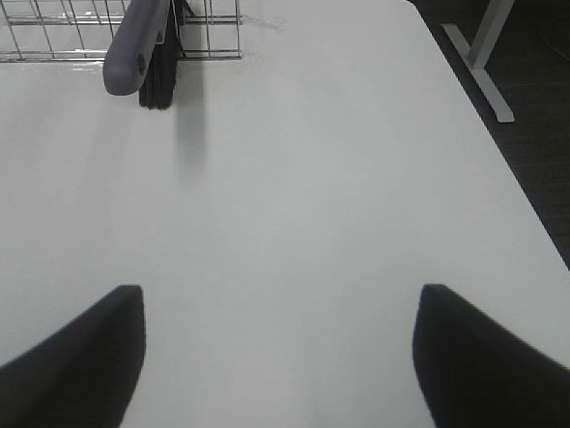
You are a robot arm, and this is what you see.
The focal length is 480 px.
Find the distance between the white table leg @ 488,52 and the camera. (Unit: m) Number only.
1.646
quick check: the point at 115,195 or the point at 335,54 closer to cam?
point at 115,195
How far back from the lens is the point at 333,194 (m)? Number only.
0.463
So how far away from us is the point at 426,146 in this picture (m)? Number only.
0.513
